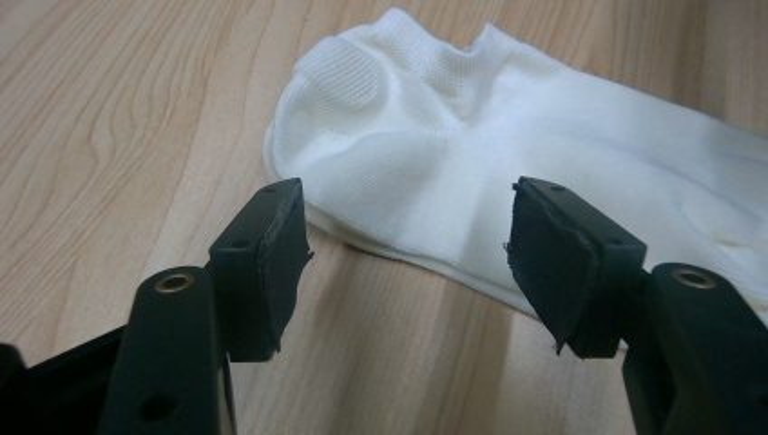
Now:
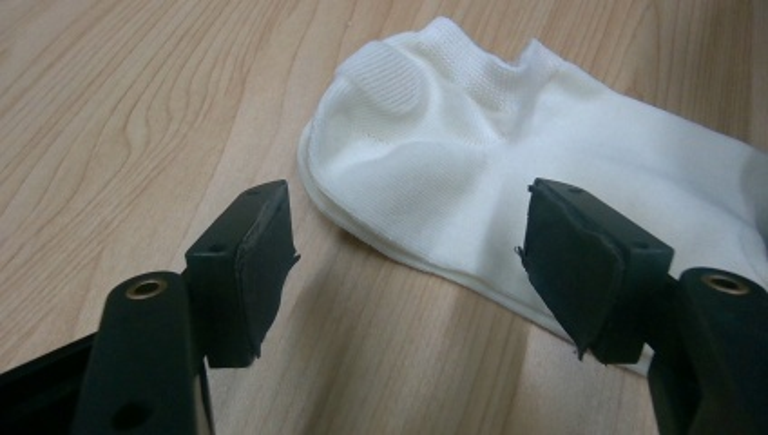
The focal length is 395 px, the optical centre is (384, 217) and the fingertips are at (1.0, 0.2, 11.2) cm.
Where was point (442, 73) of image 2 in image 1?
[399, 63]
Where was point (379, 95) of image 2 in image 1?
[337, 89]
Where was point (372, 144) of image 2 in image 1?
[335, 137]
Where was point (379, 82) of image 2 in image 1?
[336, 77]
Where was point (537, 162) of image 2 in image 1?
[497, 143]
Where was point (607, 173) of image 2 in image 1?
[563, 147]
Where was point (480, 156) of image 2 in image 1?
[441, 142]
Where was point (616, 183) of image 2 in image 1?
[572, 157]
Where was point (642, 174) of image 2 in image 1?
[597, 147]
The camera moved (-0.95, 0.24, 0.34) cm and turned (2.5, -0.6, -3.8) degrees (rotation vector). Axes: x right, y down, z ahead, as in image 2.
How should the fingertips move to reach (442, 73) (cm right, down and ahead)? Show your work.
Match in image 1: (399, 63)
Lens distortion: small
Corrected for the turn = (399, 63) rotated by (-2.5, 0.6, 3.8) degrees = (412, 84)
Parallax in x = 412 - 442 = -30 px
Pixels from centre = 412 - 384 = 28 px
Depth = (focal length * move right - pixels from centre * move ahead) / parallax = (395 * (-0.95) - 28 * 0.34) / (-30) = (-375.25 - 9.52) / (-30) = -384.77 / (-30) = 12.8 cm
Right of the camera = (x - centre x) * depth / focal length = (442 - 384) * 12.8 / 395 = 1.9 cm
Down from the camera = (y - centre y) * depth / focal length = (73 - 217) * 12.8 / 395 = -4.7 cm
From the fingertips = (right, down, depth) - fingertips = (1.9, -4.7, 12.8) - (1.0, 0.2, 11.2) = (0.9, -4.9, 1.6) cm
Between the fingers? no
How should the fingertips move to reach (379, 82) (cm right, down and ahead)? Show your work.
Match in image 1: (336, 77)
Lens distortion: small
Corrected for the turn = (336, 77) rotated by (-2.5, 0.6, 3.8) degrees = (350, 94)
Parallax in x = 350 - 379 = -29 px
Pixels from centre = 350 - 384 = -34 px
Depth = (focal length * move right - pixels from centre * move ahead) / parallax = (395 * (-0.95) - (-34) * 0.34) / (-29) = (-375.25 - (-11.56)) / (-29) = -363.69 / (-29) = 12.5 cm
Right of the camera = (x - centre x) * depth / focal length = (379 - 384) * 12.5 / 395 = -0.2 cm
Down from the camera = (y - centre y) * depth / focal length = (82 - 217) * 12.5 / 395 = -4.3 cm
From the fingertips = (right, down, depth) - fingertips = (-0.2, -4.3, 12.5) - (1.0, 0.2, 11.2) = (-1.2, -4.5, 1.3) cm
Between the fingers? no
